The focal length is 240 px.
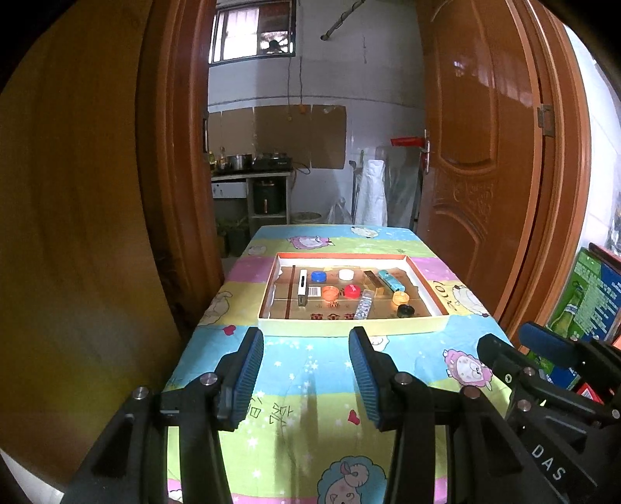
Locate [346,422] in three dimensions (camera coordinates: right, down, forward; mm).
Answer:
(41, 164, 219)

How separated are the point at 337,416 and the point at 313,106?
2404mm

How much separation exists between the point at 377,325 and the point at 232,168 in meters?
1.866

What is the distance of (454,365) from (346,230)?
22.40 inches

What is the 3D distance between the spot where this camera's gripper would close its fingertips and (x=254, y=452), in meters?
0.165

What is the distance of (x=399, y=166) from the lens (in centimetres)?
204.0

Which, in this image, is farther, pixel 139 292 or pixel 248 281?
pixel 248 281

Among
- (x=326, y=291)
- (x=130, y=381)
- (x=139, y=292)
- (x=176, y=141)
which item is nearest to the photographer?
(x=130, y=381)

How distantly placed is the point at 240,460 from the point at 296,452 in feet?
0.188

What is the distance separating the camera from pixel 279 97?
1834 mm

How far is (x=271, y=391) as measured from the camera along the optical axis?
255mm

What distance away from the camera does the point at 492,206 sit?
60.8cm

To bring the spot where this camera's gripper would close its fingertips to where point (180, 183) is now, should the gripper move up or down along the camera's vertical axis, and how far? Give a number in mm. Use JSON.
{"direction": "up", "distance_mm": 167}

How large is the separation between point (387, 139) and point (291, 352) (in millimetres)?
2387

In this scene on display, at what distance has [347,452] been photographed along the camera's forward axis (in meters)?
0.187

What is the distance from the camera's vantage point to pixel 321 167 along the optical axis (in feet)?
7.156

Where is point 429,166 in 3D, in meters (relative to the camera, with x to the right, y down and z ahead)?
(0.666, -0.576, 1.097)

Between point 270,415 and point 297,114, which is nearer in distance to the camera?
point 270,415

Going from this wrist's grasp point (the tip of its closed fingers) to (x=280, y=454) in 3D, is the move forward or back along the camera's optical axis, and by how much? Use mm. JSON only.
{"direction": "forward", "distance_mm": 53}

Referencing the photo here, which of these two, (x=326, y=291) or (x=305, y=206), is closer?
(x=326, y=291)

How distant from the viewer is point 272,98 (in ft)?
6.015

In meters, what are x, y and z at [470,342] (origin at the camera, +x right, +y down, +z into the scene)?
(0.262, 0.116, 0.308)

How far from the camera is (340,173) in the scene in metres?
2.205

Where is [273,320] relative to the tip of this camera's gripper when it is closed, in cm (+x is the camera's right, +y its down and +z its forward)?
(-4.8, 3.4, 19.5)

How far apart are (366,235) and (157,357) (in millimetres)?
643

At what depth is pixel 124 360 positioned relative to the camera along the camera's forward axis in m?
0.189

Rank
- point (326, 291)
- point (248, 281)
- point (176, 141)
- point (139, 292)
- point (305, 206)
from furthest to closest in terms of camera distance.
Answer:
point (305, 206)
point (248, 281)
point (326, 291)
point (176, 141)
point (139, 292)
